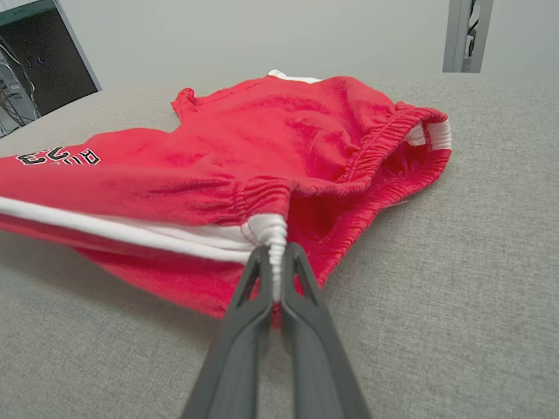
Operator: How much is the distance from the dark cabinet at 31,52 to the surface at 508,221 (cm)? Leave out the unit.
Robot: 193.6
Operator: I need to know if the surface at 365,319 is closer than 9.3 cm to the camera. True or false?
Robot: false
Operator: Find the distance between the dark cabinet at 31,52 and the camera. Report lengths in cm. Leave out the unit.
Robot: 149.6
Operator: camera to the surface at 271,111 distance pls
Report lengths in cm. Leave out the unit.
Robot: 32.0
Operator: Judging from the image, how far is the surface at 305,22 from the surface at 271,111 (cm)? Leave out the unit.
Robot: 48.0
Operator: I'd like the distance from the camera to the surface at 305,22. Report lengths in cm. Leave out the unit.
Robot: 70.0
